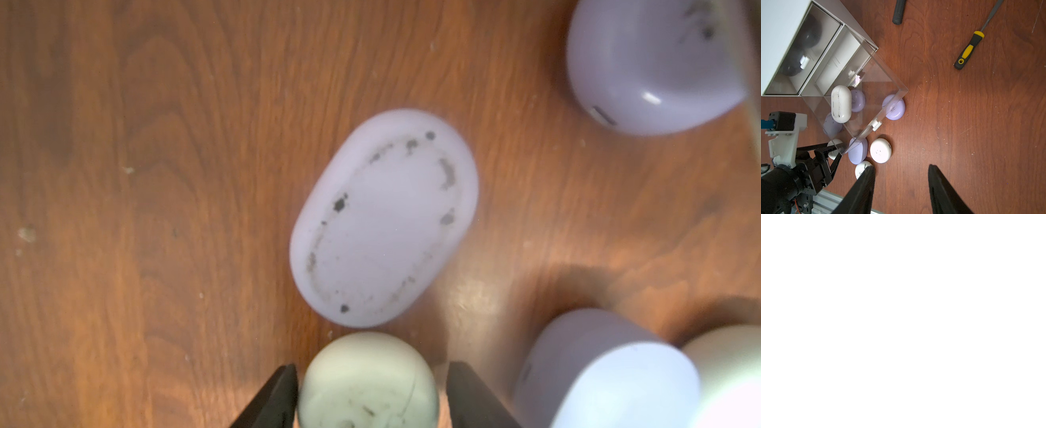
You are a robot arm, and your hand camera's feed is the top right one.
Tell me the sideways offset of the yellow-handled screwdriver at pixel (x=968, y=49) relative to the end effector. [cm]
right: 10.7
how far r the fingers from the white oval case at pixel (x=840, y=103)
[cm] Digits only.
17.4
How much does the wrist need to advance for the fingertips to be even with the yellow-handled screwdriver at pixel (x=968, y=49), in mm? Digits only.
152
